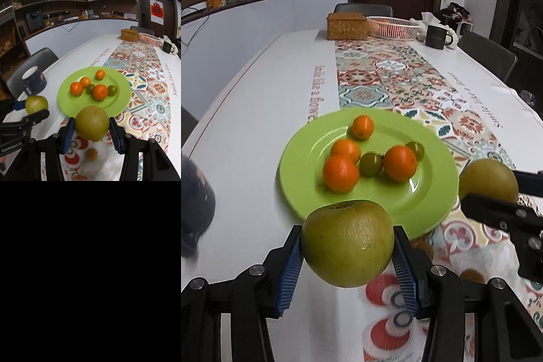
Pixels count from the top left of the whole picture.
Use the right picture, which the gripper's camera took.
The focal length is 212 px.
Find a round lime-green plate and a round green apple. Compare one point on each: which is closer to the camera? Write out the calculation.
Round lime-green plate: at (422, 198), depth ≈ 22.7 cm
Round green apple: at (348, 243), depth ≈ 8.8 cm
Depths: 8.8 < 22.7
Closer: round green apple
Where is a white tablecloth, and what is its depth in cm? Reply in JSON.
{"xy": [267, 87], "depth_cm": 42.8}
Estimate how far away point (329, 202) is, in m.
0.225
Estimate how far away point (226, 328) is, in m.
0.139
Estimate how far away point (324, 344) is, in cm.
13.9
